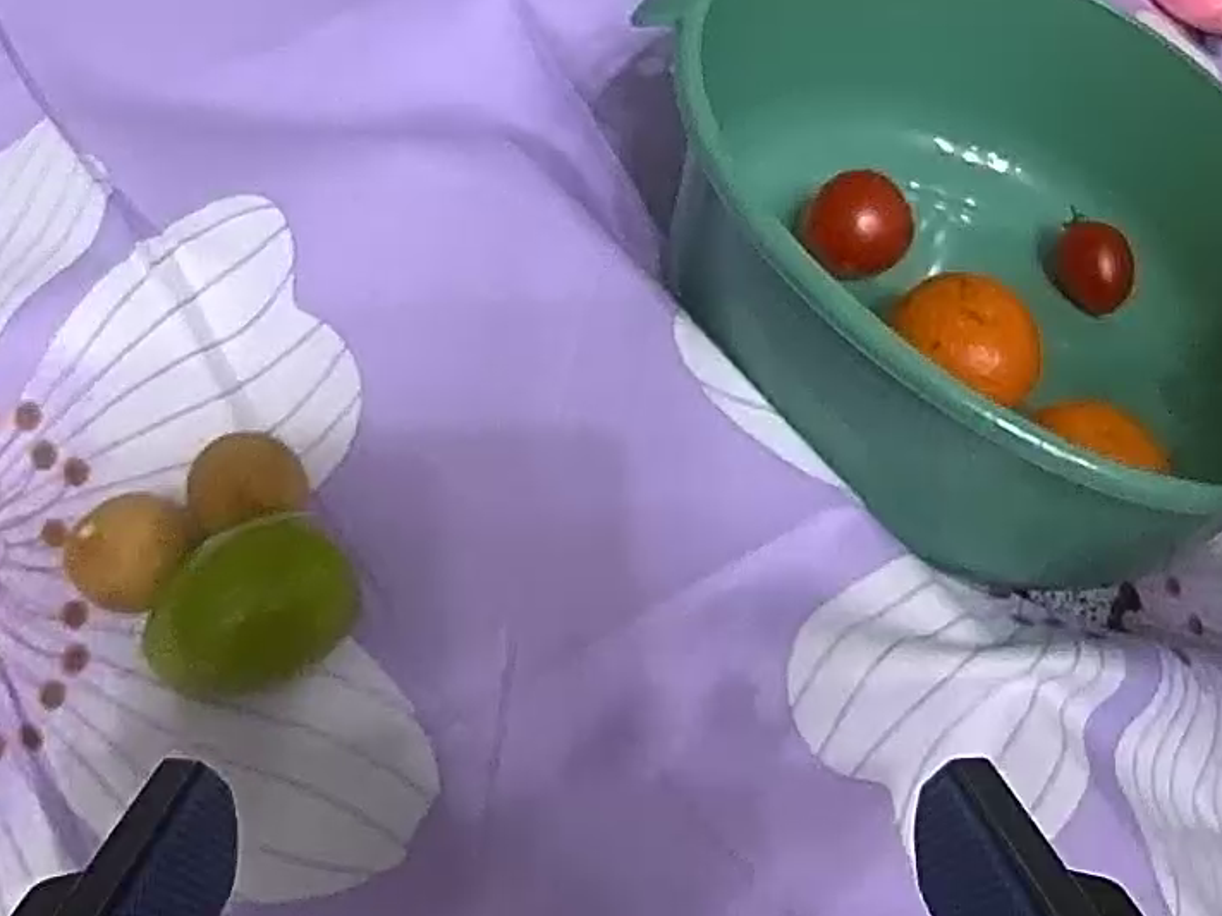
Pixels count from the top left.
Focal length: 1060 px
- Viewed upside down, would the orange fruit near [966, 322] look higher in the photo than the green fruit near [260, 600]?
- no
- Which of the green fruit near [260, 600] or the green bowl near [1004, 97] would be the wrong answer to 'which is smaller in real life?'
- the green bowl
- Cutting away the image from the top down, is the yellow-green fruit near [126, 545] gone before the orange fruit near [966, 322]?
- no
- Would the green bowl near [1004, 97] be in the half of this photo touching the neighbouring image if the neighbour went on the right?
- yes
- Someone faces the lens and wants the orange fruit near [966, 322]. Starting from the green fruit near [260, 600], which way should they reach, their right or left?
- left
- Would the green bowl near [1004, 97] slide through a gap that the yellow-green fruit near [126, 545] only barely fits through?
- no
